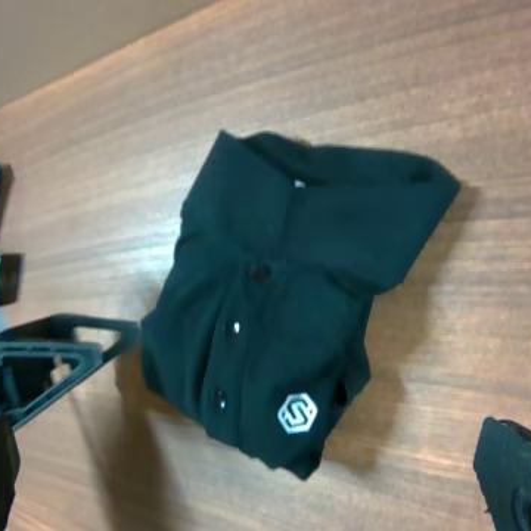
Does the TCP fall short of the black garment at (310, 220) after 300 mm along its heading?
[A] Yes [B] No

[B] No

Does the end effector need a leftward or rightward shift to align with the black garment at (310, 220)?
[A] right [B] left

[A] right

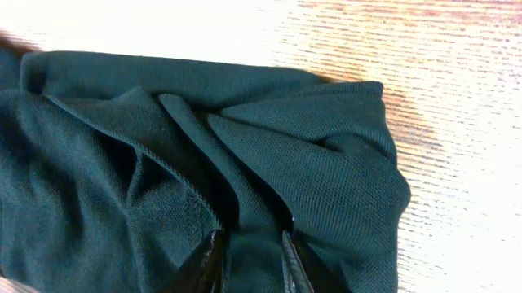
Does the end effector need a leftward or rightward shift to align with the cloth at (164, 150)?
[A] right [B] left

[B] left

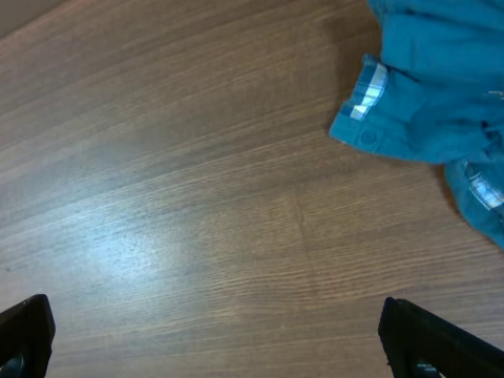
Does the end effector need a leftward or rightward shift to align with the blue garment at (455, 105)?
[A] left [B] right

[B] right

